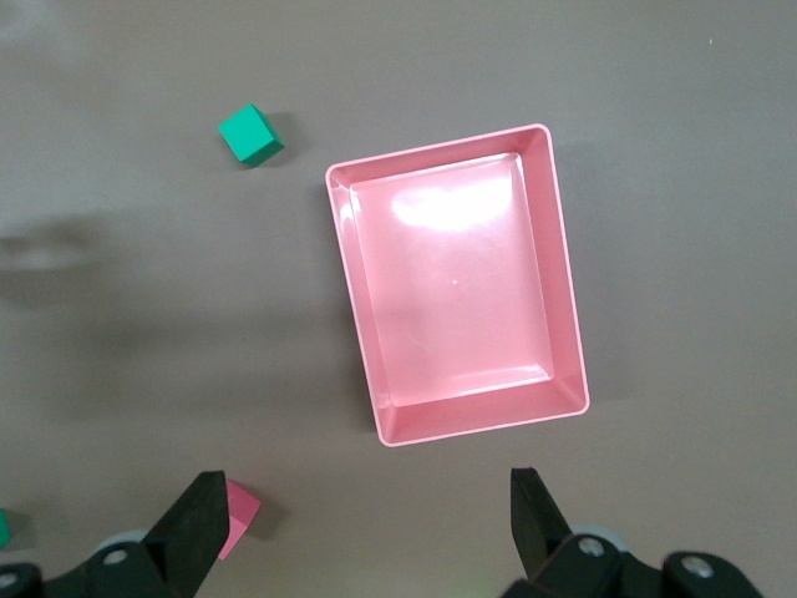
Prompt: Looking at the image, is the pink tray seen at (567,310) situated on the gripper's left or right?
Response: From what I can see, right.

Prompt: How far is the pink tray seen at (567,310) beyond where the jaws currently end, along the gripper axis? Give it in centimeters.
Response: Around 38.6 cm to go.

